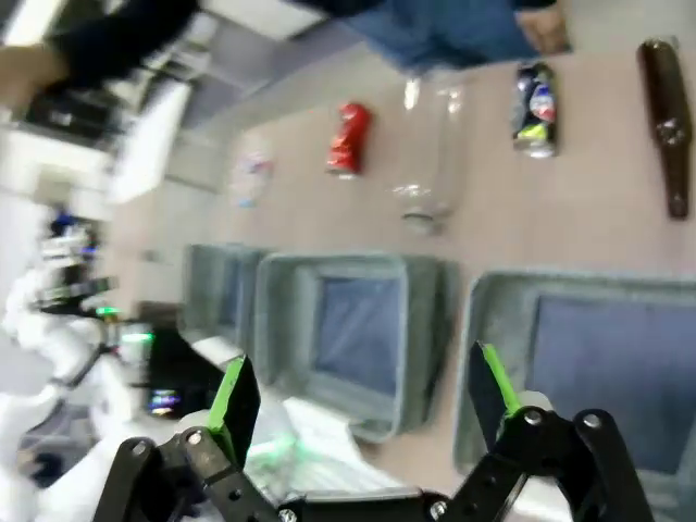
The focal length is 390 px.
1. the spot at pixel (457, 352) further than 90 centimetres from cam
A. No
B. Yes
A
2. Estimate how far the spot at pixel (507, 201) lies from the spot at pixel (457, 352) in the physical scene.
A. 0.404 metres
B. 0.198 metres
B
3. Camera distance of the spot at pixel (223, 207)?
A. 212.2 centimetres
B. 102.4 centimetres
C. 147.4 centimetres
B
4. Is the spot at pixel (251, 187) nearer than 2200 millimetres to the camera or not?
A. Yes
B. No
A
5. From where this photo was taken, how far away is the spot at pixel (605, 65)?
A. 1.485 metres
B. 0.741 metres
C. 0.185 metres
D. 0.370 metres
D
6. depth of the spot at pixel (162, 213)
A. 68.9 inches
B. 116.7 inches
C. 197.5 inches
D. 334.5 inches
A
